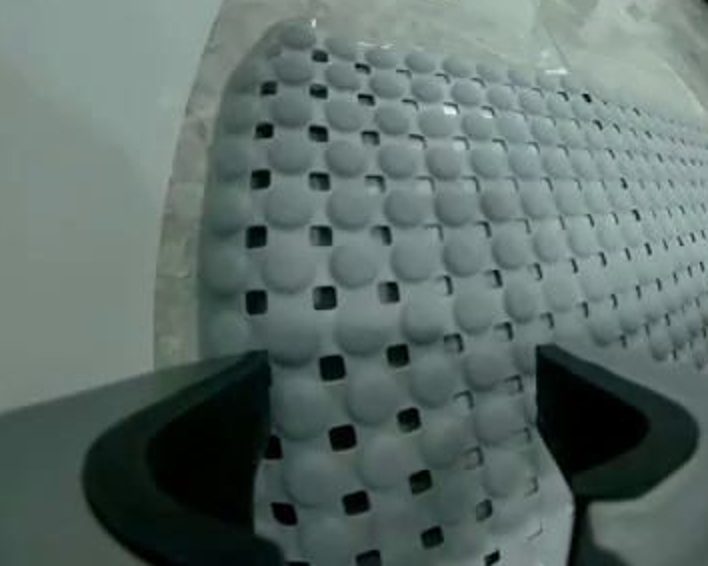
Operator: Find the distance between the mat seen at (x=433, y=305) and the camera. Use meters.
Robot: 0.139
Operator: The surface at (x=373, y=3): less than 0.094 m from camera?
Robot: no
Operator: What's the depth to the surface at (x=583, y=59)? Use meters.
Robot: 0.198
Operator: Is the surface at (x=371, y=283) or is the surface at (x=239, y=35) the farther one from the camera?
Robot: surface at (x=239, y=35)
Operator: How far does the camera sit from the surface at (x=597, y=75)? Use meters.
Robot: 0.197
Operator: depth from camera for the surface at (x=457, y=19)
Use meters.
Robot: 0.186
Operator: From this vantage point, how far off is the surface at (x=259, y=105)? Use meters.
Robot: 0.149
